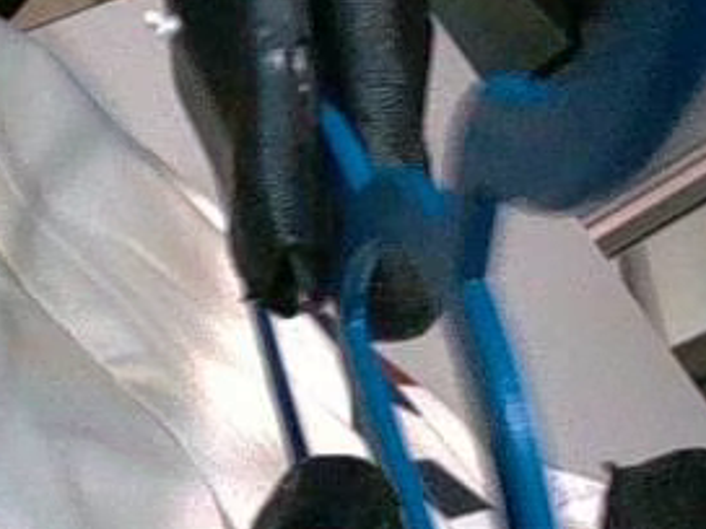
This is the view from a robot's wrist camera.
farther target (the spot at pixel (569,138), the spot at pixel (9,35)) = the spot at pixel (9,35)
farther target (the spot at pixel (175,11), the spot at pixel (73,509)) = the spot at pixel (73,509)
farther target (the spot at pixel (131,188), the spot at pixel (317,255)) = the spot at pixel (131,188)
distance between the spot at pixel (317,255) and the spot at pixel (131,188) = 9.9 in
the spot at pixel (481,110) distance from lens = 3.1 in
